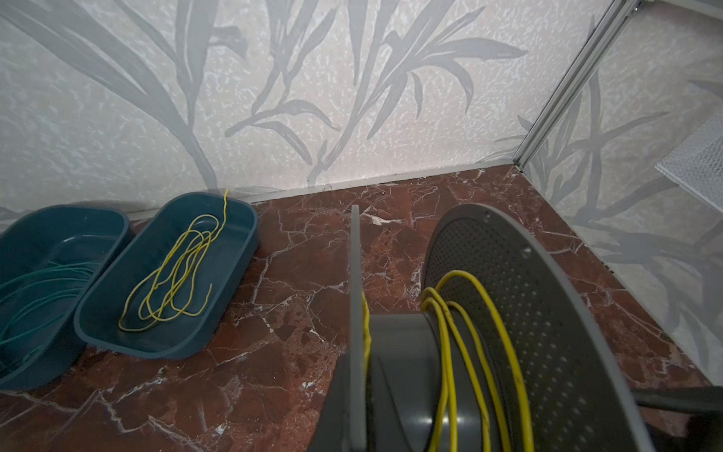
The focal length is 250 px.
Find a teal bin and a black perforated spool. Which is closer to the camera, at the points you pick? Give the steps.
Teal bin: at (64, 234), depth ≈ 42.8 cm
Black perforated spool: at (586, 415), depth ≈ 7.0 cm
Comparison: 7.0 < 42.8
Answer: black perforated spool
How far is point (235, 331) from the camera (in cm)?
38.6
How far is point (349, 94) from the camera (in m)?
0.48
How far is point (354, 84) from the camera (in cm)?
46.7
